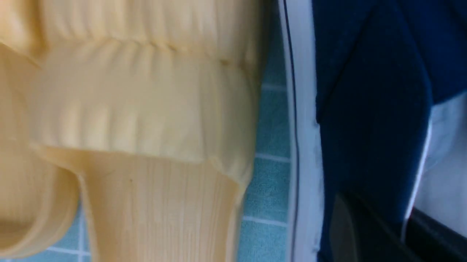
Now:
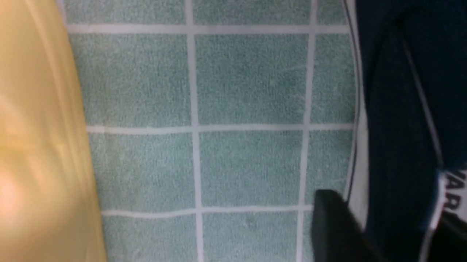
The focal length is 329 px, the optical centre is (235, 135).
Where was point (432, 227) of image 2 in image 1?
on the gripper
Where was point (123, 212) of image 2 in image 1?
[267, 155]
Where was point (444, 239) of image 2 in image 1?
on the gripper
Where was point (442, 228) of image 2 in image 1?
on the gripper
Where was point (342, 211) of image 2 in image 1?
on the gripper
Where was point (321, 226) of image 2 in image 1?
on the gripper
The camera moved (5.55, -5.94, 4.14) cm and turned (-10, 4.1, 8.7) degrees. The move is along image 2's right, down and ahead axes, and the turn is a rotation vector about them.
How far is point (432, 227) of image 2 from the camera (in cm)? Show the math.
Match in image 1: it moves with the camera, so can't triangulate
Depth ≈ 9.4 cm
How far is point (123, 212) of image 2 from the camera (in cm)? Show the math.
Match in image 1: (267, 155)
Lens distortion: small
Corrected for the turn = (267, 155) rotated by (10, -4.1, -8.7) degrees = (242, 94)
Parallax in x = 242 - 123 = 119 px
Pixels from centre = 242 - 235 = 7 px
Depth = (focal length × move right - pixels from centre × move ahead) / parallax = (329 × 5.55 - 7 × 4.14) / 119 = (1825.95 - 28.98) / 119 = 1796.97 / 119 = 15.1 cm
